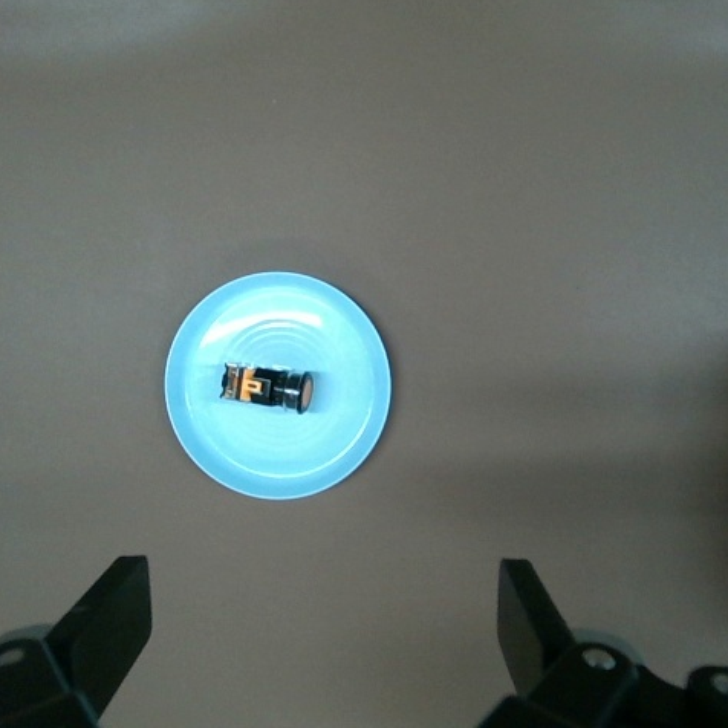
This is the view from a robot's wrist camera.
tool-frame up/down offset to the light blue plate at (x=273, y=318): up: 2.9 inches
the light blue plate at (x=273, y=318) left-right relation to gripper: left
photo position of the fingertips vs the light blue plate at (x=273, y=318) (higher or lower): lower
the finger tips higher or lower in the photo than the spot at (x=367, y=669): higher
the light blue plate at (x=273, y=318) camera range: 19.3 inches
